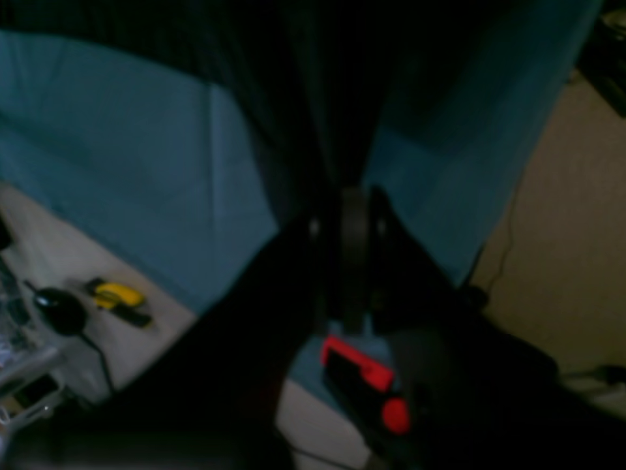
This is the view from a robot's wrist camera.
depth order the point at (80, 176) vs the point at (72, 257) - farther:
the point at (72, 257)
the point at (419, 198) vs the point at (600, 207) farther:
the point at (600, 207)
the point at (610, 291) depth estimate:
803 millimetres
